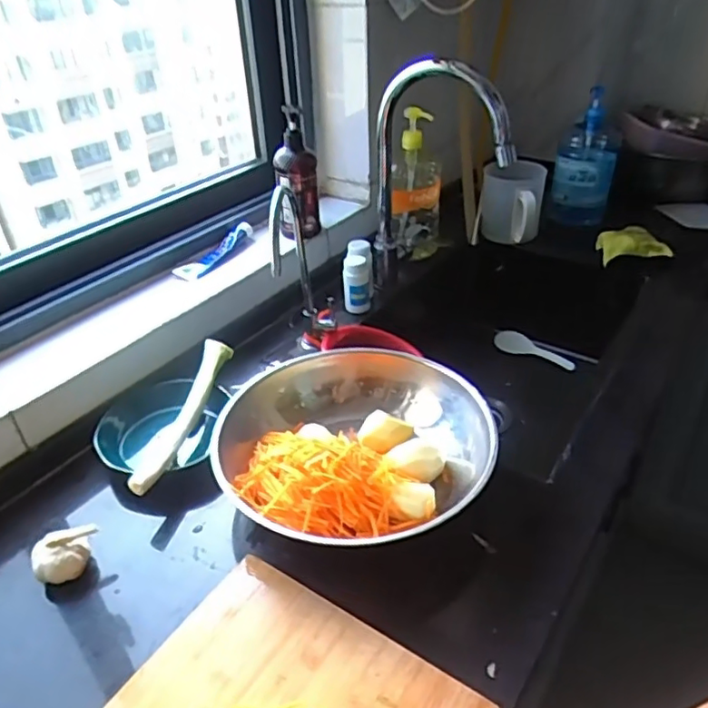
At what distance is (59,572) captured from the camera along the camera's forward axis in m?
0.596

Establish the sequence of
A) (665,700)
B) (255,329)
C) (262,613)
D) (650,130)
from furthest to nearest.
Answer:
1. (650,130)
2. (665,700)
3. (255,329)
4. (262,613)

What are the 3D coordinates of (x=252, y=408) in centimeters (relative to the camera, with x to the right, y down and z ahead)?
(-12.6, 6.7, 75.3)

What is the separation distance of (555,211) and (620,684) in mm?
997

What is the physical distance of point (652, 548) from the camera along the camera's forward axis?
4.243ft

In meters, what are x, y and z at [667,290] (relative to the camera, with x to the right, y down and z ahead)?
(0.571, -0.117, 1.104)

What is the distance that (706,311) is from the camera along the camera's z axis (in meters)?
1.099

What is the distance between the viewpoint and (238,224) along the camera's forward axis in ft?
3.453

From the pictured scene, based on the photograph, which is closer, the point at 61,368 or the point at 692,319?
the point at 61,368

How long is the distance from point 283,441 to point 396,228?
0.588 meters

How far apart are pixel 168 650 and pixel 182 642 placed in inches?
0.52

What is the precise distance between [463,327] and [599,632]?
0.709 meters

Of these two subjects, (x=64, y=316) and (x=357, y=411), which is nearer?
(x=357, y=411)

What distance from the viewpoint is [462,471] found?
2.362ft

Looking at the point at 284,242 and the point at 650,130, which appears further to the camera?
the point at 650,130

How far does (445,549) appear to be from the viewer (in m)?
0.629

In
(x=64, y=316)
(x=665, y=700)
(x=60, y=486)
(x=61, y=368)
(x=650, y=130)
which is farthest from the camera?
(x=650, y=130)

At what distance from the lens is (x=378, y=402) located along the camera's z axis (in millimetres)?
775

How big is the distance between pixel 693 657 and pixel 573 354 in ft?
2.222

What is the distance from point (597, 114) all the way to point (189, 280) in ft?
3.024

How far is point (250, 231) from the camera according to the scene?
105.7cm

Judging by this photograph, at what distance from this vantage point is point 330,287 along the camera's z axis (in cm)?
107.3

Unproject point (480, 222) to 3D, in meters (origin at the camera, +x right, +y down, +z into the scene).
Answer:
(0.260, -0.269, 1.244)
